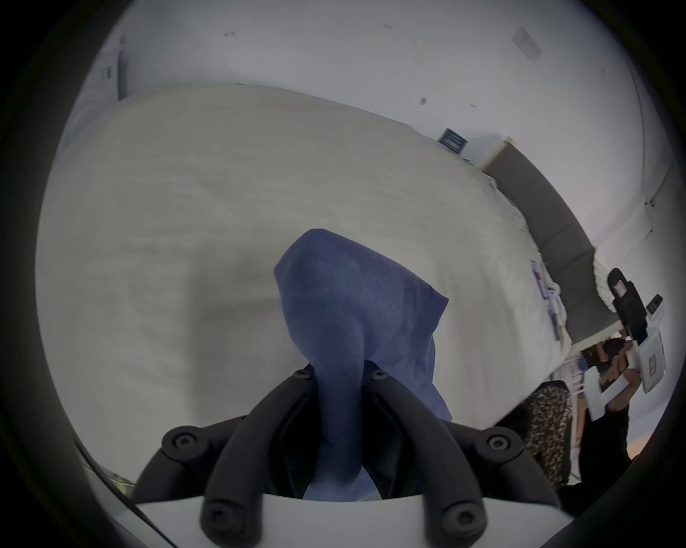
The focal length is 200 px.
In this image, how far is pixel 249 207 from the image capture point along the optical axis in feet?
0.810

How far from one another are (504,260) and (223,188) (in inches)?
27.56

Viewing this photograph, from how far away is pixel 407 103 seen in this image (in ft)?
2.448

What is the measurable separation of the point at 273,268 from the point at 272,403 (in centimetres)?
17.4

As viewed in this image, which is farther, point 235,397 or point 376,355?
point 235,397

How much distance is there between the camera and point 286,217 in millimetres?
261

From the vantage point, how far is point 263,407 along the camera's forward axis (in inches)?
2.53

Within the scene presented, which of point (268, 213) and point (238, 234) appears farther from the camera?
point (268, 213)

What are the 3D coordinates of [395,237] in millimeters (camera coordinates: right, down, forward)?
(85, -62, 323)

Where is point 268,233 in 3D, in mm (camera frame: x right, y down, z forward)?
(-95, -53, 241)

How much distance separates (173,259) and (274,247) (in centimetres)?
12.6

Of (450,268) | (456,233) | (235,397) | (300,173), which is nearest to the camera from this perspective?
(235,397)

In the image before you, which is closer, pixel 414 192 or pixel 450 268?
pixel 450 268

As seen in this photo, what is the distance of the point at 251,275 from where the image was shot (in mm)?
209

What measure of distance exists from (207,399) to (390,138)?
2.610ft

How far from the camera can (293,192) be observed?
28.7cm

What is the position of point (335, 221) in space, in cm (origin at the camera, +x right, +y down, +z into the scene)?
(-1.2, -7.8, 29.0)

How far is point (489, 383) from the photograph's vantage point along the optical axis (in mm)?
265

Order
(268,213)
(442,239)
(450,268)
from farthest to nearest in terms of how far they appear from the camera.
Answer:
(442,239), (450,268), (268,213)

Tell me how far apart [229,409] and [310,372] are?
126 mm

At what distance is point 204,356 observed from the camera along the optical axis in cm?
15.4

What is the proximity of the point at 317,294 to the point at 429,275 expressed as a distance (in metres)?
0.259

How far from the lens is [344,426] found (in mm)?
79
